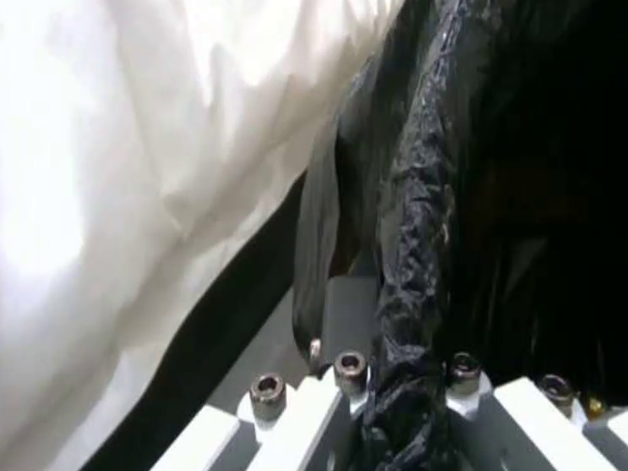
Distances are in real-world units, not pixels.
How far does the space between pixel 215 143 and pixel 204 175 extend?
0.020 meters

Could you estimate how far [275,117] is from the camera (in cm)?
36.7

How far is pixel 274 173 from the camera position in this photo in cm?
39.2

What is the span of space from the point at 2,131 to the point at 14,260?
0.045 m

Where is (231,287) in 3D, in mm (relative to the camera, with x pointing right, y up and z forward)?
(-77, -37, 397)

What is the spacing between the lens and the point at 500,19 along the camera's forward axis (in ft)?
0.354

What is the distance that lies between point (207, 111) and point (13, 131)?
123 mm

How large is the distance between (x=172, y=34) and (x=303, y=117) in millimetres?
149

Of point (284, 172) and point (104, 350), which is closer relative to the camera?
point (104, 350)

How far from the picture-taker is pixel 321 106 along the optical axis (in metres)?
0.435

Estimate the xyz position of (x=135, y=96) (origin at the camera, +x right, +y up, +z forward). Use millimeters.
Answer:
(-107, 62, 262)

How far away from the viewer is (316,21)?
407 millimetres

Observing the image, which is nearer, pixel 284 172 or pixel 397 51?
pixel 397 51

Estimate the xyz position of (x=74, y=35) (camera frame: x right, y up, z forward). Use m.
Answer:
(-0.127, 0.080, 0.236)

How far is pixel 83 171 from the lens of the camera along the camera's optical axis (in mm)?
229

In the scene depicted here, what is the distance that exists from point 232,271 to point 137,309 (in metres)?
0.139

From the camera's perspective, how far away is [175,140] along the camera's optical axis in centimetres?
28.6

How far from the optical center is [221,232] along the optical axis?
1.132 ft

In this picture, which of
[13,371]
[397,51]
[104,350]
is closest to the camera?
[397,51]

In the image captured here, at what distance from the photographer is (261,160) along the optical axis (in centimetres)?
36.8

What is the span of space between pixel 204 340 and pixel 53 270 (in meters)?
0.175

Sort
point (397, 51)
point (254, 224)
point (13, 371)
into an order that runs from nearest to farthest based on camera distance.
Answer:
point (397, 51) < point (13, 371) < point (254, 224)

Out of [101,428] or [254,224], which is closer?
[101,428]
